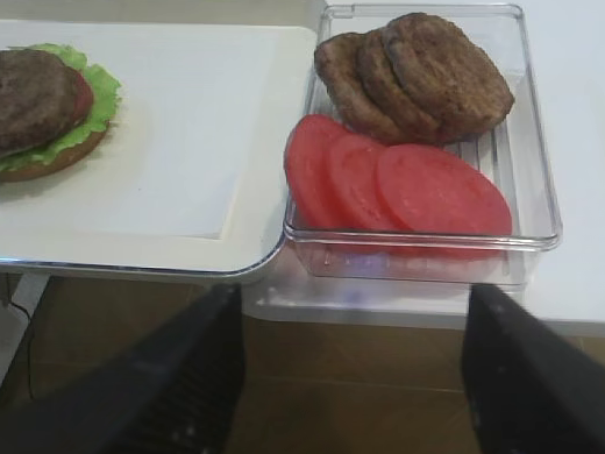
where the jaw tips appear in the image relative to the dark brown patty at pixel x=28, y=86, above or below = below
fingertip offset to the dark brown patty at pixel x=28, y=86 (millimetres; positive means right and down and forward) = [-198, -8, 250]
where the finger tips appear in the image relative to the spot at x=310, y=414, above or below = above
